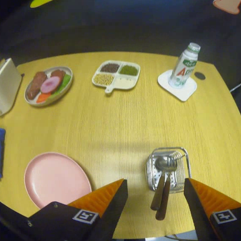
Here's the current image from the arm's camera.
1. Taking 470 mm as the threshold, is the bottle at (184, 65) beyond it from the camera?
no
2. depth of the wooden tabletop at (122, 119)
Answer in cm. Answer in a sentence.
The wooden tabletop at (122, 119) lies at roughly 41.2 cm from the camera.
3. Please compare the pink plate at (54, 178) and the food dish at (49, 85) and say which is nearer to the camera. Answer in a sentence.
In the depth comparison of the pink plate at (54, 178) and the food dish at (49, 85), the closer one is the pink plate.
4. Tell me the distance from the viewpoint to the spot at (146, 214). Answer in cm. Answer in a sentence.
Relative to the camera, the spot at (146, 214) sits at a depth of 25.8 cm.
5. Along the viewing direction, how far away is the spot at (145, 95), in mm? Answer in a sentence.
From where the picture was taken, the spot at (145, 95) is about 464 mm away.
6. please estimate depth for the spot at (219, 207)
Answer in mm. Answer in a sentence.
The z-distance from the camera to the spot at (219, 207) is 61 mm.
